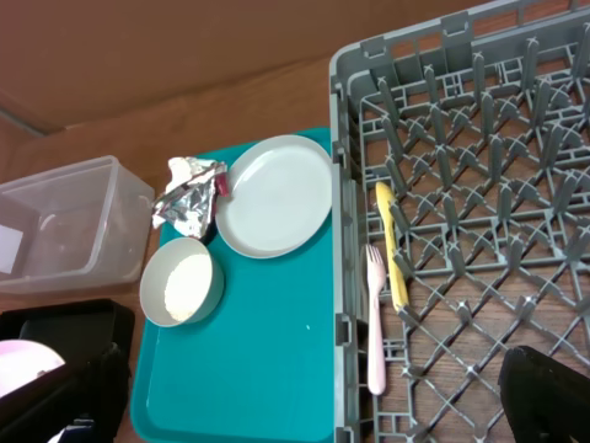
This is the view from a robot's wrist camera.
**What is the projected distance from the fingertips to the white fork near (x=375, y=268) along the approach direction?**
approximately 0.307 m

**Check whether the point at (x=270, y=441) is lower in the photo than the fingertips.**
yep

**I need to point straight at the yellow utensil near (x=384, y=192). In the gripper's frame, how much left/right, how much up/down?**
right by 0.079 m / down by 0.094 m

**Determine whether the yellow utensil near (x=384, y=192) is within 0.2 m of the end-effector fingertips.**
nope

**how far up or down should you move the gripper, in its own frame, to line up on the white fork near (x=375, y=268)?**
down by 0.161 m

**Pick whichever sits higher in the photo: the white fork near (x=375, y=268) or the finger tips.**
the white fork near (x=375, y=268)

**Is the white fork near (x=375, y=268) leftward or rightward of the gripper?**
right

